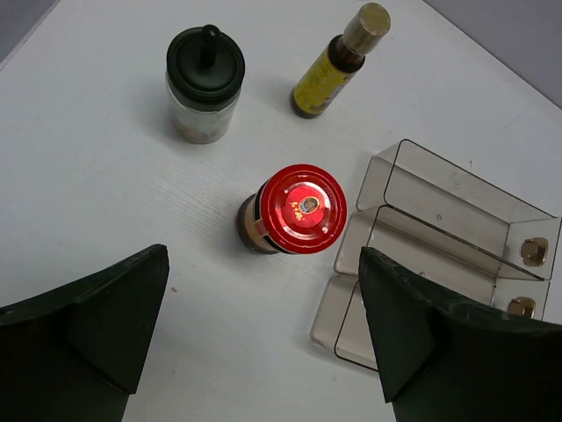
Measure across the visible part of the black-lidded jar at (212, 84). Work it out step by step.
True size: about 6.0 cm
Edge pixels: (166, 84), (241, 84)
Apparent size = 241 - 166 = 75 px
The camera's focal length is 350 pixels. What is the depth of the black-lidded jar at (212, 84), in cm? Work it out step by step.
Depth = focal length * true size / apparent size = 350 * 6.0 / 75 = 28.0 cm
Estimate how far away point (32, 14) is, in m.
0.35
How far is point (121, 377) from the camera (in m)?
0.11
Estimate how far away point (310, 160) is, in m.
0.40
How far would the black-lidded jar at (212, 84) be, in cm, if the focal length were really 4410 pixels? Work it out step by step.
Depth = focal length * true size / apparent size = 4410 * 6.0 / 75 = 352.8 cm
